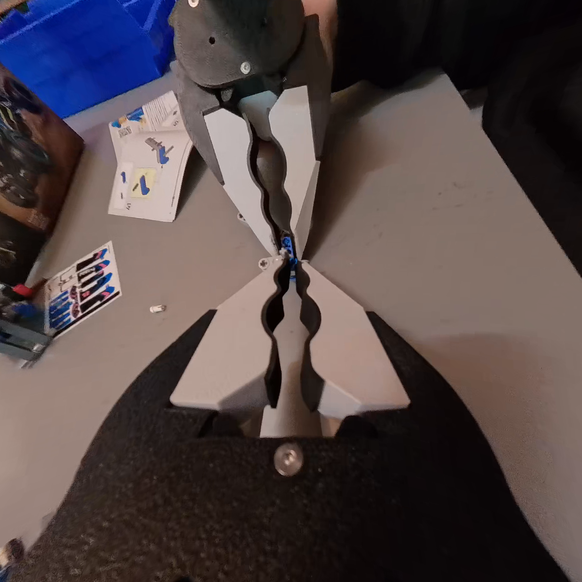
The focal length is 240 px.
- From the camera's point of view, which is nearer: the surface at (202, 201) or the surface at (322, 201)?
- The surface at (322, 201).
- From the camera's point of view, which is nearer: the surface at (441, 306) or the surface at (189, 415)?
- The surface at (189, 415).
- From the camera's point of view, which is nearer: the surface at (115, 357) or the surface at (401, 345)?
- The surface at (401, 345).
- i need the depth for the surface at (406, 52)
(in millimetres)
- Around 206mm.
